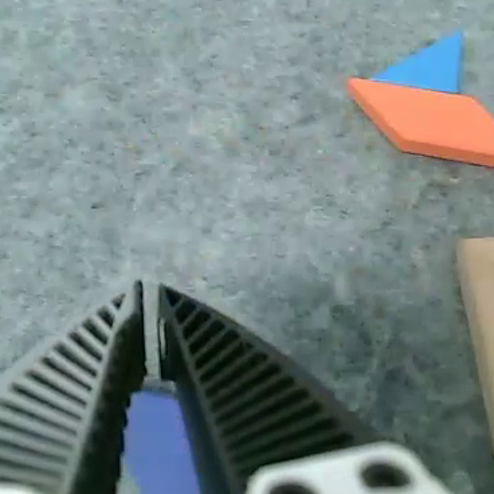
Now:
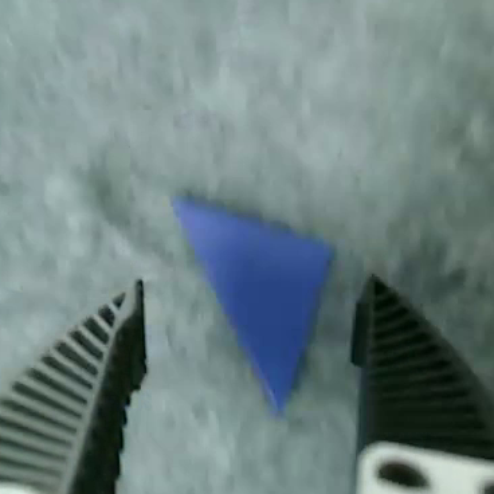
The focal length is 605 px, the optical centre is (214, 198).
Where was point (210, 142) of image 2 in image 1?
hidden
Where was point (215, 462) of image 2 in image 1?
out of view
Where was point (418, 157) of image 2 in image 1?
[296, 311]
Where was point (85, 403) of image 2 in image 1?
on the gripper
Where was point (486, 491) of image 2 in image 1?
on the gripper
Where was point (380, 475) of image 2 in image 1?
on the gripper
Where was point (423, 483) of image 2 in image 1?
on the gripper
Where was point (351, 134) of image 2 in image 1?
[237, 297]
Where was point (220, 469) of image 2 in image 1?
out of view
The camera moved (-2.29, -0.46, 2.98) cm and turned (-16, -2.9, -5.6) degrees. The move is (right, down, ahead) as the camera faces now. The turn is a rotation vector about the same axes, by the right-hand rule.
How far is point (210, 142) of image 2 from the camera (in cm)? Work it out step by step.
Same point in image 1: hidden, so can't triangulate
Depth by eye ~ 18.8 cm
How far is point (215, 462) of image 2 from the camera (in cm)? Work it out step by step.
Same point in image 1: out of view, so can't triangulate
Depth by eye ~ 17.1 cm
